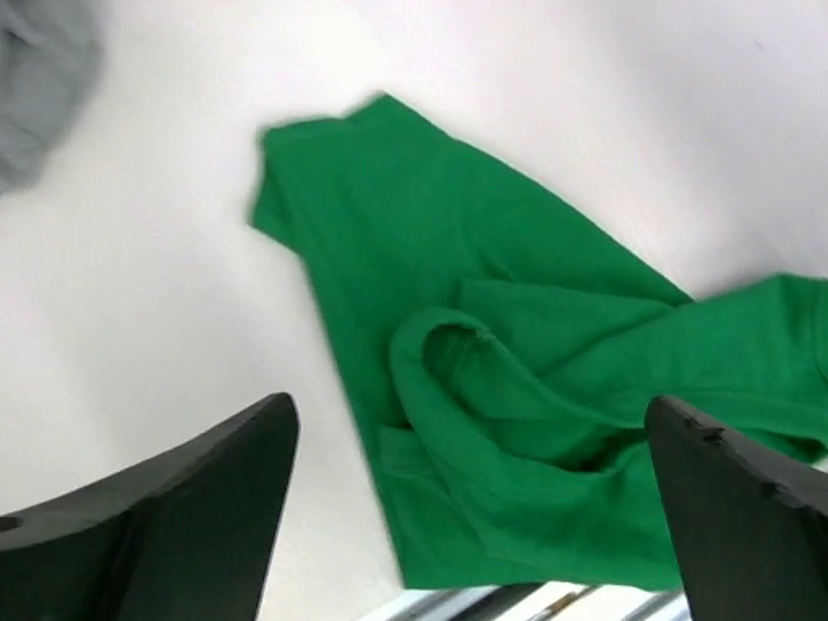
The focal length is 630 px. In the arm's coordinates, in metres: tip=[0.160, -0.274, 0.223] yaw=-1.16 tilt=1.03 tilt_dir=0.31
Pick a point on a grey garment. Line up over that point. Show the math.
Grey garment: pixel (31, 36)
Where the gripper would land: (422, 426)
Error right in the image ~ -0.204 m
Error up in the image ~ 0.193 m
Image right, in the arm's axes = (cos(yaw), sin(yaw)) = (cos(-1.16), sin(-1.16)) = (0.399, -0.917)
Image up, in the arm's axes = (-sin(yaw), cos(yaw)) = (0.917, 0.399)
Move = error right * image right + error up * image up = -0.204 * (0.399, -0.917) + 0.193 * (0.917, 0.399) = (0.096, 0.264) m
New position = tip + move = (0.160, -0.274) + (0.096, 0.264) = (0.256, -0.010) m
Distance to move = sqrt(0.096**2 + 0.264**2) = 0.281 m
Lined up before moving (within 0.02 m)? 0.281 >= 0.02, so no
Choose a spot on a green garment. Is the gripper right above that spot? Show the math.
Green garment: pixel (448, 273)
Where the gripper would land: (422, 426)
Error right in the image ~ 0.014 m
Error up in the image ~ 0.085 m
Image right, in the arm's axes = (cos(yaw), sin(yaw)) = (cos(-1.16), sin(-1.16)) = (0.399, -0.917)
Image up, in the arm's axes = (-sin(yaw), cos(yaw)) = (0.917, 0.399)
Move = error right * image right + error up * image up = 0.014 * (0.399, -0.917) + 0.085 * (0.917, 0.399) = (0.084, 0.021) m
New position = tip + move = (0.160, -0.274) + (0.084, 0.021) = (0.244, -0.253) m
Distance to move = sqrt(0.084**2 + 0.021**2) = 0.087 m
Lined up (within 0.02 m)? 0.087 >= 0.02, so no
